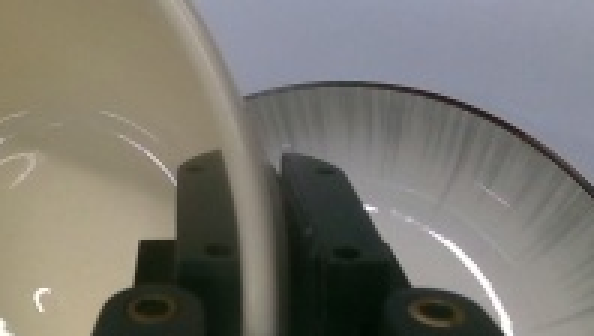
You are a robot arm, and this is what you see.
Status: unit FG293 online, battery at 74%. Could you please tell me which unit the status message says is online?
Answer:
The unit that is online is FG293.
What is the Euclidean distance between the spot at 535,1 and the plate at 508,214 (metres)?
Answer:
0.093 m.
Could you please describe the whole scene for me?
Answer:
A dark two-fingered gripper reaches in from the bottom of the view, with its fingers on either side of the rim of a cream-coloured bowl on the left. On the right is a round, shiny dish with grey streaks around its inside and a dark brown rim. Both are seen against a plain, pale bluish-grey surface.
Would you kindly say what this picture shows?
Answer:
It shows a dark gripper with its fingers on either side of a cream bowl's rim, next to a grey-streaked dish with a dark edge.
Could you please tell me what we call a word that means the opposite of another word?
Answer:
An antonym.
